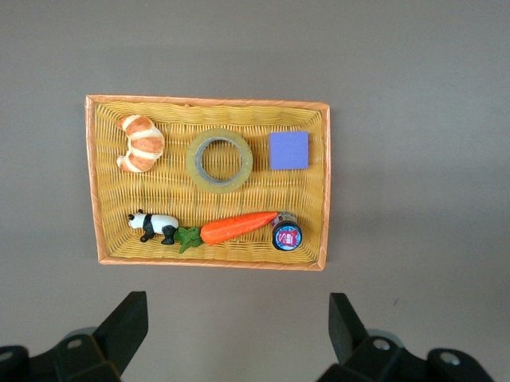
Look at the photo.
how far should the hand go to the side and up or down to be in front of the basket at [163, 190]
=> Left: 164 mm / up: 33 mm.
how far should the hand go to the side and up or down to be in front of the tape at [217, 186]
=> Left: 59 mm / up: 44 mm.
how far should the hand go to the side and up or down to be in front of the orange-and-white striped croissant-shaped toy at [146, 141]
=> Left: 175 mm / up: 120 mm.
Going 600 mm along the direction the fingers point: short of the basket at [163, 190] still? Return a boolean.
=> False
